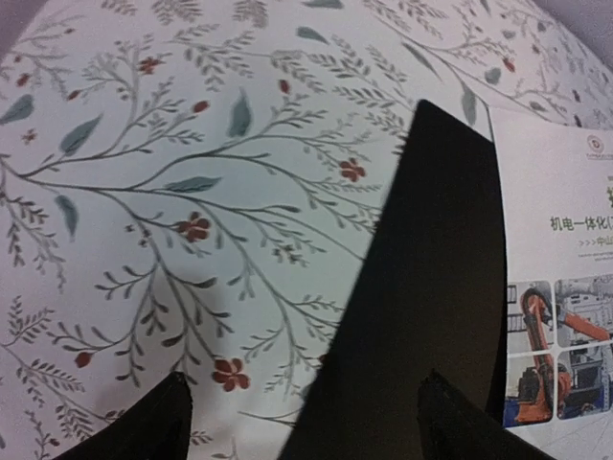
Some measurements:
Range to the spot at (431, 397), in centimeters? 8.4 cm
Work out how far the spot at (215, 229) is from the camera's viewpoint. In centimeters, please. 15.9 cm
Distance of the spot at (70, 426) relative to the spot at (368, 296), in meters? 0.183 m
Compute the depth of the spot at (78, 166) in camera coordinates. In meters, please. 0.150 m
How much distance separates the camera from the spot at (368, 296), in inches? 6.6 in
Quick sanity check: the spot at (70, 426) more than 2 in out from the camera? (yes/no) yes
